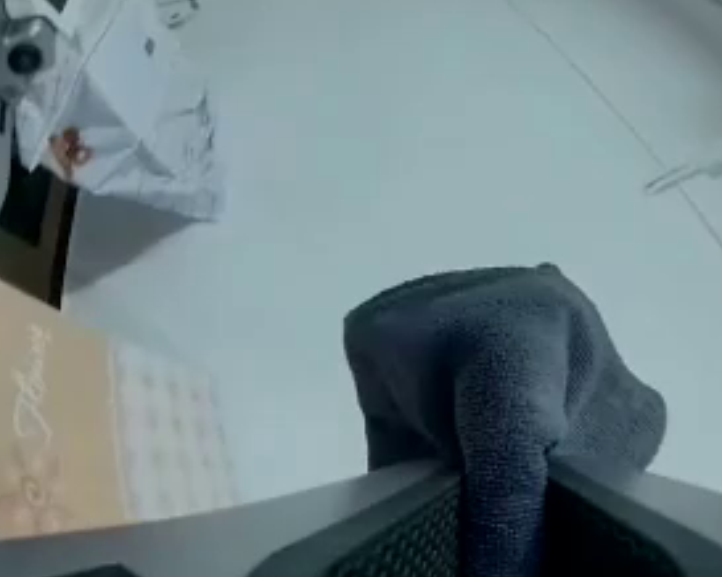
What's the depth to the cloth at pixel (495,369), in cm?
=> 9.7 centimeters
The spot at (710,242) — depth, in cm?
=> 84.2 centimeters
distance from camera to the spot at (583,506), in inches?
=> 2.8 inches
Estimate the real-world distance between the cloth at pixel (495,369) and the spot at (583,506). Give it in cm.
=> 3.9 centimeters
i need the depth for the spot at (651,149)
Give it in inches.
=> 39.9 inches
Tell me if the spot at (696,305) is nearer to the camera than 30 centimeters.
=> No
